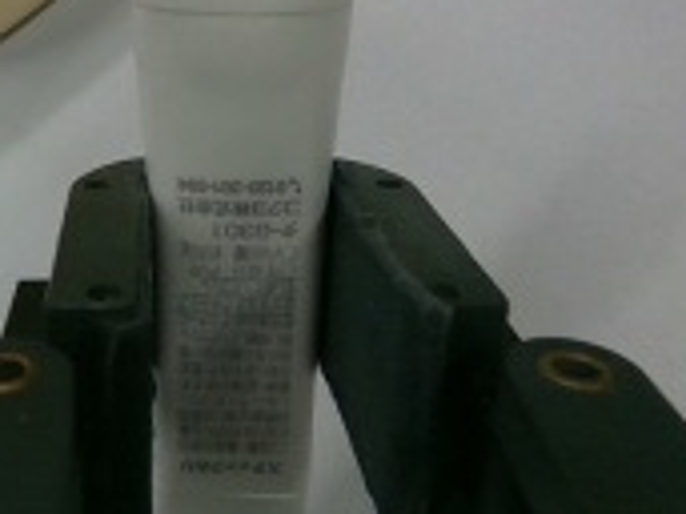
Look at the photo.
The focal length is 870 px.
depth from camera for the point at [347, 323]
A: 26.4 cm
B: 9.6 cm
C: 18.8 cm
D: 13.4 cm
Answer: B
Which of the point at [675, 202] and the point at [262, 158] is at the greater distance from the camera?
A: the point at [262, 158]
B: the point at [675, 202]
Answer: B
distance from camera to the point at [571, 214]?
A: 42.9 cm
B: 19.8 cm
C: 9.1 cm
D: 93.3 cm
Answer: B
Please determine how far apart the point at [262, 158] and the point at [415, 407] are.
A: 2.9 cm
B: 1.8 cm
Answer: A
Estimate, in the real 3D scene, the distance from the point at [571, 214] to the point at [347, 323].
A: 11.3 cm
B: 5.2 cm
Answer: A
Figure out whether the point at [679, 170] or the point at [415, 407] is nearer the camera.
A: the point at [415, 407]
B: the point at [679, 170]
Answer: A
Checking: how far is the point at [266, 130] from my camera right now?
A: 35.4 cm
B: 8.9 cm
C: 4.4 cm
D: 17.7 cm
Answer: B
